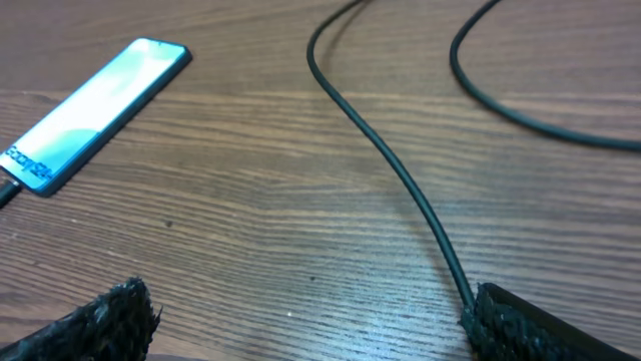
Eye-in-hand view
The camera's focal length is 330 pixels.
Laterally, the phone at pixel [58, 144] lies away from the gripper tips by 19.5 cm to the left.
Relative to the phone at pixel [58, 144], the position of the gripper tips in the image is lower.
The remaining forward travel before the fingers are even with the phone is 15.6 cm.
